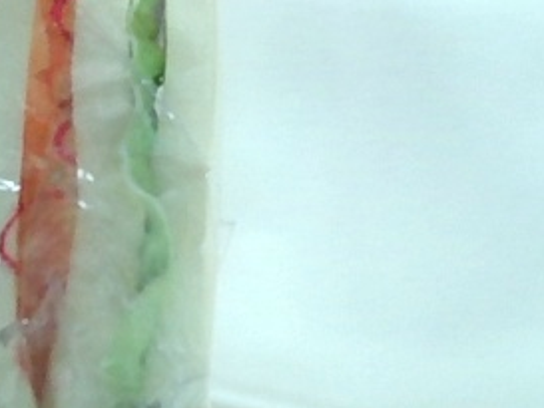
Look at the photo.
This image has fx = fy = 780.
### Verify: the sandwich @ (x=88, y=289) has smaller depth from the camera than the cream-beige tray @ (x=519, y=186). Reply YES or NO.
YES

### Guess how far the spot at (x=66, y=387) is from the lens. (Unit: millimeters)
Roughly 102 millimeters

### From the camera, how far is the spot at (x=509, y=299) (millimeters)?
Roughly 364 millimeters

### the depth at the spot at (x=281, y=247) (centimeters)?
Roughly 34.2 centimeters

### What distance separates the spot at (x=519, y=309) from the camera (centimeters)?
Roughly 36.7 centimeters

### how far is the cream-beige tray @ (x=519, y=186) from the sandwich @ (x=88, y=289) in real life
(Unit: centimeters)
Roughly 26.8 centimeters

